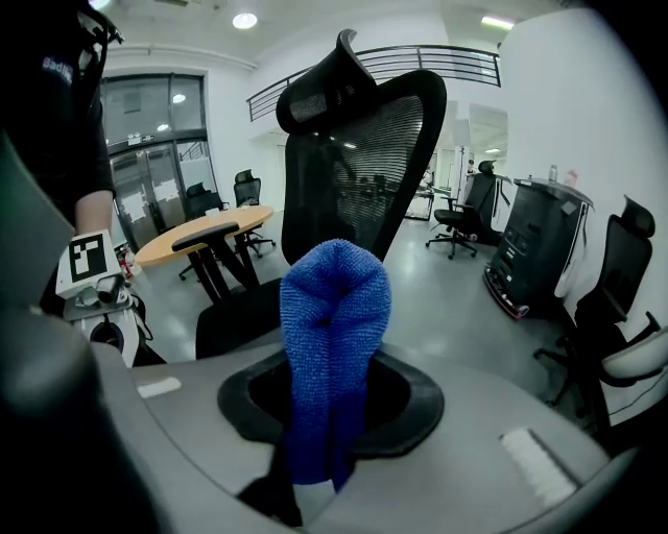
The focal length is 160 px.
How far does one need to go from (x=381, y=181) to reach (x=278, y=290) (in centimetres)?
53.1

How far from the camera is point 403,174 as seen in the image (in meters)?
0.208

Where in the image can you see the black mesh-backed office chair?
[360, 158]

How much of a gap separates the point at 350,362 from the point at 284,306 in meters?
0.046

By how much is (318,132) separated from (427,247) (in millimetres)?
2104

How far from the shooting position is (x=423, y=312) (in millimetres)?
1103

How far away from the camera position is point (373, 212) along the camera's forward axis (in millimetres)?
269

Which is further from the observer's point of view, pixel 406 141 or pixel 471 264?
pixel 471 264

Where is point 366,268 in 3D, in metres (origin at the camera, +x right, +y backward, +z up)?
(0.018, -0.082, -0.004)

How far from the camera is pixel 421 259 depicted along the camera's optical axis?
5.717 ft

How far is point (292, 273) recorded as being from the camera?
0.083 m

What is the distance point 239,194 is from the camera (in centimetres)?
203.7

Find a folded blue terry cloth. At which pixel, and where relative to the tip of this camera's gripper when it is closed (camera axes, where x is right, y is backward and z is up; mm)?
[334,312], offset (7, 24, 25)

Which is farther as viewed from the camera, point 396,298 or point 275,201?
point 275,201

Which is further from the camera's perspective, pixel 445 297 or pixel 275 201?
pixel 275 201

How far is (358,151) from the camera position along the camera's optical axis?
0.885ft

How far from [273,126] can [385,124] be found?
489.9 cm

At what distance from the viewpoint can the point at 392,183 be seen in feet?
0.746

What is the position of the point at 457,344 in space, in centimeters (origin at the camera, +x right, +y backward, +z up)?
(82.7, -81.5, -56.5)
